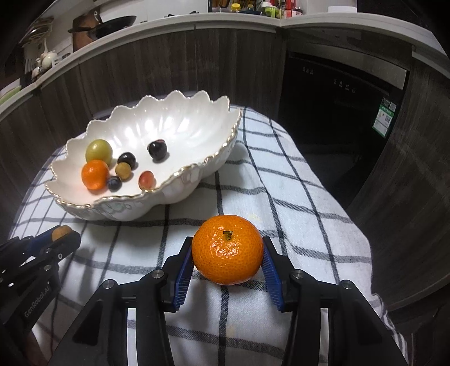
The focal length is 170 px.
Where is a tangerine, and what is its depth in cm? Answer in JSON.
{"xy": [227, 245], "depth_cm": 9.1}
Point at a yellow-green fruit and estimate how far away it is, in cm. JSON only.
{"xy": [99, 149], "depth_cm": 19.8}
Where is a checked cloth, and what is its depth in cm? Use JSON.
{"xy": [266, 183], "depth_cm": 20.0}
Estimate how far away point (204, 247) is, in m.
0.094
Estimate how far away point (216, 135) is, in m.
0.229
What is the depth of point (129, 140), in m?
0.275
